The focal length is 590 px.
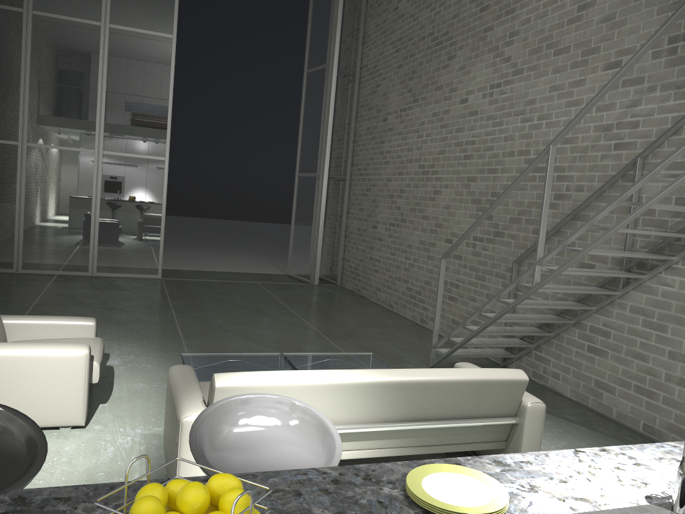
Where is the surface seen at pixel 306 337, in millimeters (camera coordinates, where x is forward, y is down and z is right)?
(6792, 923, -417)

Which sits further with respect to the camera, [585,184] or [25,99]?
[25,99]

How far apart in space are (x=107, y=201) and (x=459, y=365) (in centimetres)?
735

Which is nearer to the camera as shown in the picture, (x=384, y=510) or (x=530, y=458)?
(x=384, y=510)

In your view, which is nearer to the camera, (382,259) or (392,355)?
(392,355)

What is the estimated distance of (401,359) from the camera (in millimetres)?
6198

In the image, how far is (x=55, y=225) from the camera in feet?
30.9

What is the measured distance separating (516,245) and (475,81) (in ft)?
7.20

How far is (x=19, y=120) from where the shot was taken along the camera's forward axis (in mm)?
9055

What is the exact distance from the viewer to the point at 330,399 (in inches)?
120

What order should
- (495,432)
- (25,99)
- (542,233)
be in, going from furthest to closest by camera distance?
1. (25,99)
2. (542,233)
3. (495,432)

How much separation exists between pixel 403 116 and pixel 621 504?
816 cm

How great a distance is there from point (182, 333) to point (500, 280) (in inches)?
138

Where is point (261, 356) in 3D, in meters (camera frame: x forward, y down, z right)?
(4.89, 0.82, -0.66)

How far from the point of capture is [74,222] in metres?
9.50

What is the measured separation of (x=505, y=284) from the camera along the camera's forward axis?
6.37 metres

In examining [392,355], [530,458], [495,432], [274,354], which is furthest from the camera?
[392,355]

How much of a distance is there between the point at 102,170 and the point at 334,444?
8.86m

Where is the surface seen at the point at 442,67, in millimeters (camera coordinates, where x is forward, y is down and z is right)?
(7938, -2529, 1338)

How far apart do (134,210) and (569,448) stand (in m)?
7.81

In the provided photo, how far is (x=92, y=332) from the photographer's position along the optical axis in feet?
14.6

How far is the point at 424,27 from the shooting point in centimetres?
850

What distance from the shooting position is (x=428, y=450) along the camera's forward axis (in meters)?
3.40
